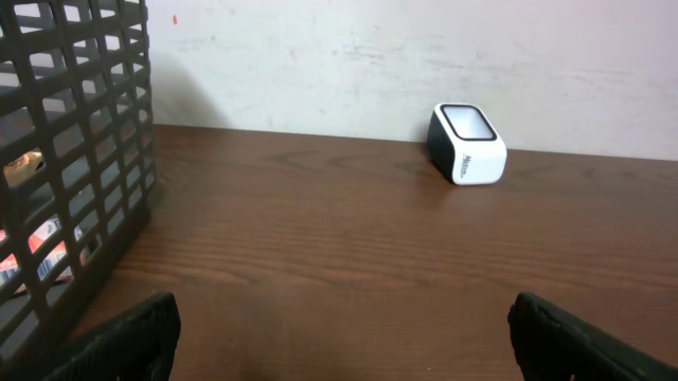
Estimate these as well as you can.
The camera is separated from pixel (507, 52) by 55.9 cm.
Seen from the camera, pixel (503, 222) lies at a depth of 43.8 cm.
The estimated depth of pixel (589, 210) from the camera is 48.7 cm.
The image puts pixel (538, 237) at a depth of 41.9 cm.
